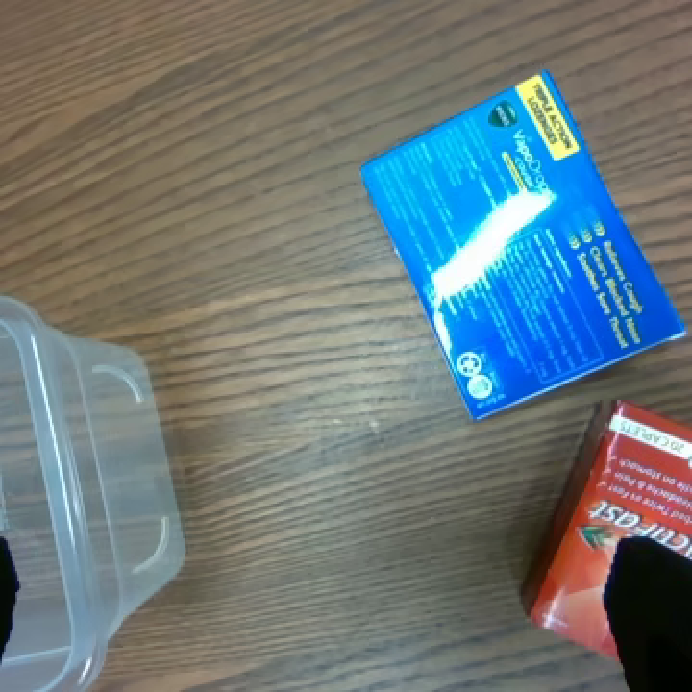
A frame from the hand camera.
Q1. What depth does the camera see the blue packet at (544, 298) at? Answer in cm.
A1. That's 23.3 cm.

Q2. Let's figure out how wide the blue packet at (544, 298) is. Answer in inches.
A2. Around 3.0 in across.

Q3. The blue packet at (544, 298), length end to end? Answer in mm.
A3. I'd guess 111 mm.

